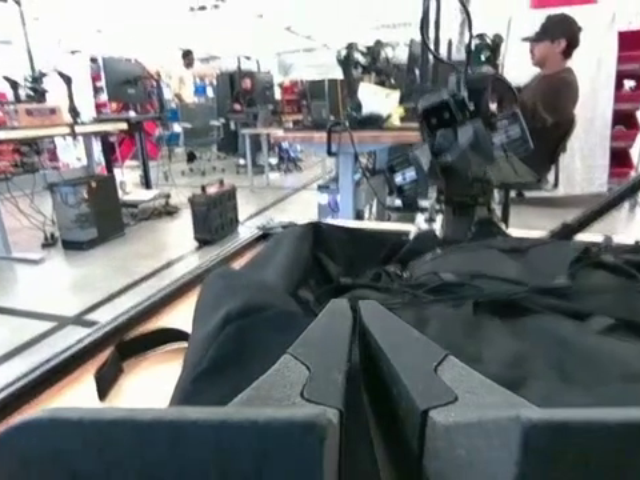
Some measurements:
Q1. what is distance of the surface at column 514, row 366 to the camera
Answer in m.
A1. The surface at column 514, row 366 is at a depth of 0.232 m.

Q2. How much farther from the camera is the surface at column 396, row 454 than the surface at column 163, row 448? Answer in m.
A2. Depth-wise, the surface at column 396, row 454 exceeds the surface at column 163, row 448 by 0.039 m.

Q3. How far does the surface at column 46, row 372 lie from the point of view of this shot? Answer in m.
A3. The camera depth at the surface at column 46, row 372 is 0.399 m.

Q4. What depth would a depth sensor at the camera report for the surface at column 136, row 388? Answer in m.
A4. The surface at column 136, row 388 is at a depth of 0.391 m.

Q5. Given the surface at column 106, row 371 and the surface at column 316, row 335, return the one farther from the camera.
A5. Of the surface at column 106, row 371 and the surface at column 316, row 335, the more remote from the camera is the surface at column 106, row 371.

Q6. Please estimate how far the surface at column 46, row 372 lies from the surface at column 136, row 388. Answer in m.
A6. The actual distance between the surface at column 46, row 372 and the surface at column 136, row 388 is close to 0.090 m.

